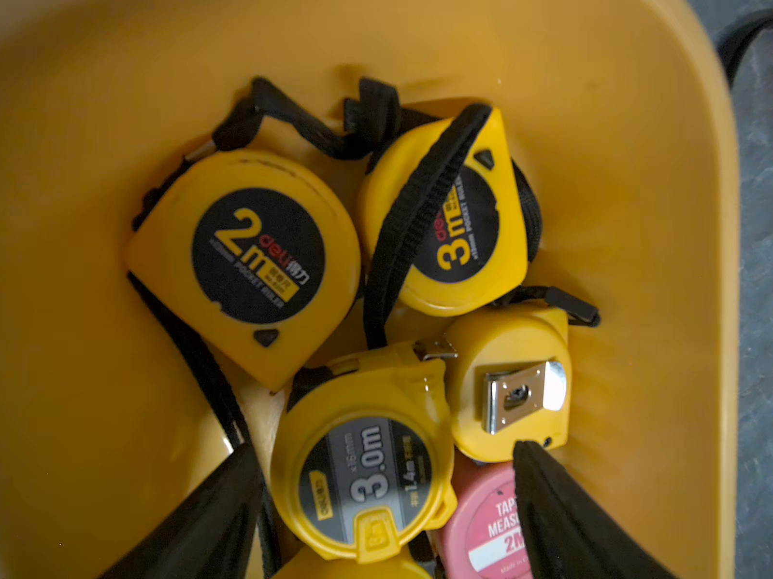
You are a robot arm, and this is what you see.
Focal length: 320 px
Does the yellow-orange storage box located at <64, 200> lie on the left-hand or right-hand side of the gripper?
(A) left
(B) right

A

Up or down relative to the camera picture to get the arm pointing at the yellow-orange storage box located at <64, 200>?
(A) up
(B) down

A

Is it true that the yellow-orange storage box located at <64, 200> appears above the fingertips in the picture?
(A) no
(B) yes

B

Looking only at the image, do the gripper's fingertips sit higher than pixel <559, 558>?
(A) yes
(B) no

A

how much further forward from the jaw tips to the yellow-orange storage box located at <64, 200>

0.6 cm

